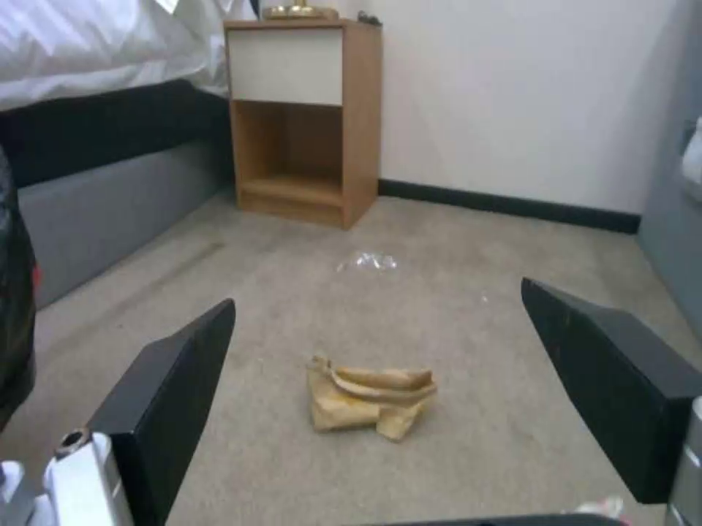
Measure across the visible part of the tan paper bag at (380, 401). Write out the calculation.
Physical size ≈ 16.6 cm
Endpoints: (310, 393), (425, 407)
Size in pixels = √((425 − 310)² + (407 − 393)²) = 116 px
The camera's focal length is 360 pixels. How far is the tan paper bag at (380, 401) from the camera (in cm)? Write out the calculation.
Distance from the camera = focal length × physical size / size in pixels = 360 × 16.6 / 116 = 51.5 cm
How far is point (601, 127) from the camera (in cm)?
105.6
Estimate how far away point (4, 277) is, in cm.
26.4
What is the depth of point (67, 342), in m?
0.66
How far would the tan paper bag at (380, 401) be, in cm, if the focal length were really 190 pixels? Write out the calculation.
Distance from the camera = focal length × physical size / size in pixels = 190 × 16.6 / 116 = 27.2 cm
